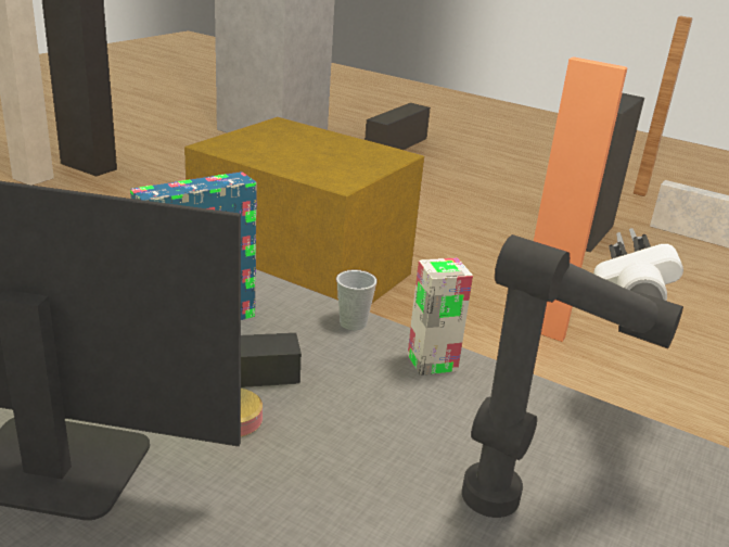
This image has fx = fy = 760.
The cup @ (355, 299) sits 140 centimeters from the camera.
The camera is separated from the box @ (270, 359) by 124 centimeters.
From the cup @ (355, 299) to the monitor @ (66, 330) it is 57 centimeters.
